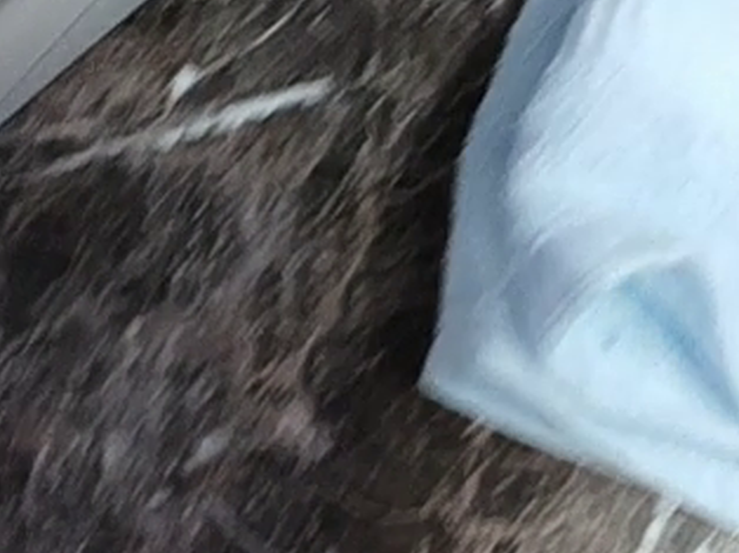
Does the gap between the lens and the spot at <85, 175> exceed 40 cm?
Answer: No.
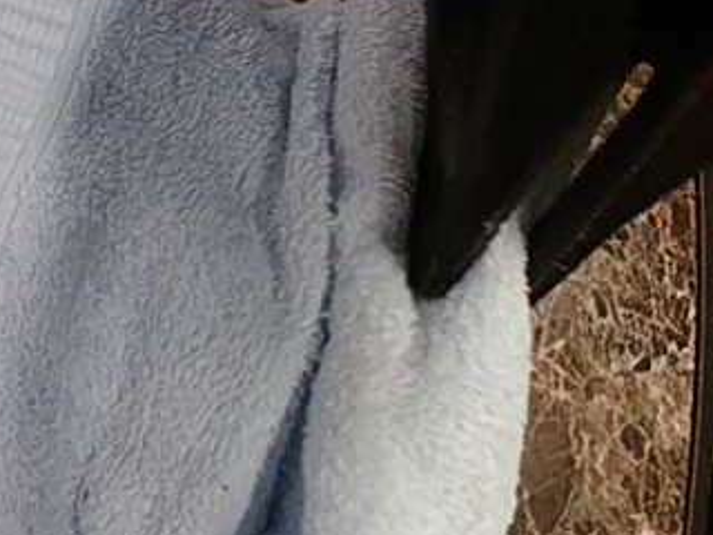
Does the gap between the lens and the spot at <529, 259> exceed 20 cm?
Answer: No.
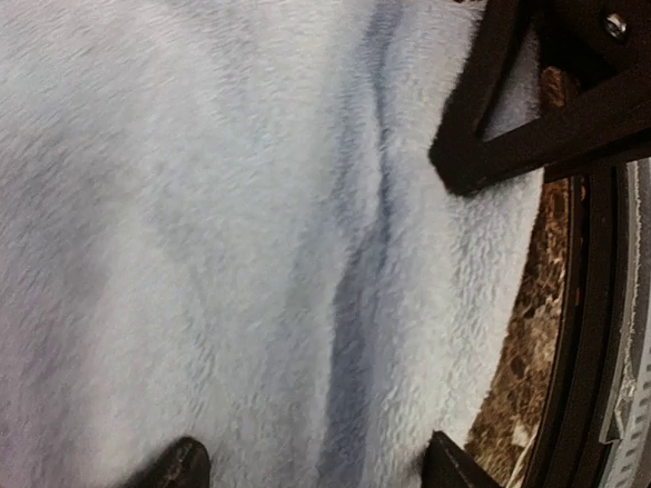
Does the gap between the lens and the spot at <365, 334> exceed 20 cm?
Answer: No.
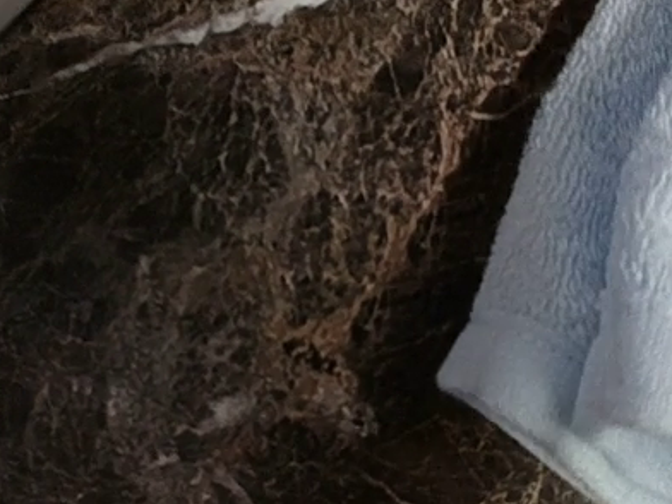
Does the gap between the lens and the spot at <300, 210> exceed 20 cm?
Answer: No.
